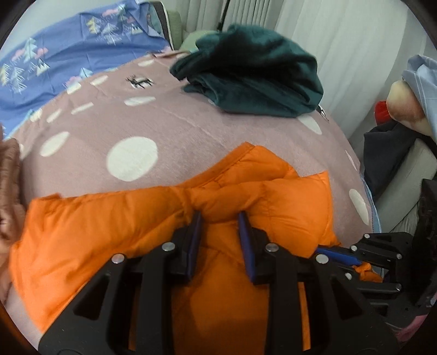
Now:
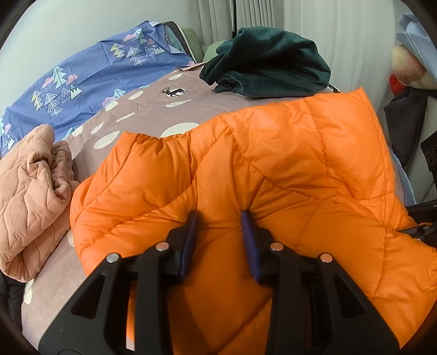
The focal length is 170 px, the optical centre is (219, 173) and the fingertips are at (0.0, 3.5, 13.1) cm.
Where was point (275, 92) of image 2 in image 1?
[255, 109]
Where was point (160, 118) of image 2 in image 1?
[112, 121]
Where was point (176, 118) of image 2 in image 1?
[132, 126]
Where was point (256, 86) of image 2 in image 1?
[235, 100]
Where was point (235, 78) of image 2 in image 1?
[210, 85]
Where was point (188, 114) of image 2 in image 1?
[146, 122]
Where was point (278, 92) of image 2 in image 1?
[258, 109]
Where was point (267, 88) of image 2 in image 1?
[247, 103]
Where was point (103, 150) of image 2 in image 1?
[49, 159]
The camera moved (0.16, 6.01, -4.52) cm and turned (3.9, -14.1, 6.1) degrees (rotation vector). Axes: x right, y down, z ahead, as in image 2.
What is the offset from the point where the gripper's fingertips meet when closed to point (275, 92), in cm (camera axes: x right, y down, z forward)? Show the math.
Same point in image 1: (255, 109)
Lens distortion: too large to triangulate
Depth by eye ~ 28.1 cm
Right of the camera ~ 10.6 cm
Down from the camera ~ -15.4 cm
Offset = (right, down, depth) - fingertips = (10.6, -15.4, 28.1) - (0.0, 3.5, 13.1) = (10.6, -18.9, 15.0) cm
Would the fingertips close on that exact spot? no
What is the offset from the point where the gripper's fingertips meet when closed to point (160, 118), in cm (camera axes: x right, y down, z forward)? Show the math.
Same point in image 1: (112, 121)
Lens distortion: significant, but it mostly cancels in the depth
With the camera's turn undone = (112, 121) rotated by (-3.9, 14.1, -6.1) degrees = (161, 147)
Disparity in y = 147 - 118 = 29 px
Pixels from centre = 147 - 173 = -26 px
Depth = (focal length * move down - pixels from centre * move ahead) / disparity = (170 * 6.01 - (-26) * (-4.52)) / 29 = (1021.7 - 117.52) / 29 = 904.18 / 29 = 31.2 cm
Right of the camera ~ -11.8 cm
Down from the camera ~ -11.1 cm
Offset = (right, down, depth) - fingertips = (-11.8, -11.1, 31.2) - (0.0, 3.5, 13.1) = (-11.8, -14.6, 18.1) cm
Would the fingertips close on that exact spot? no
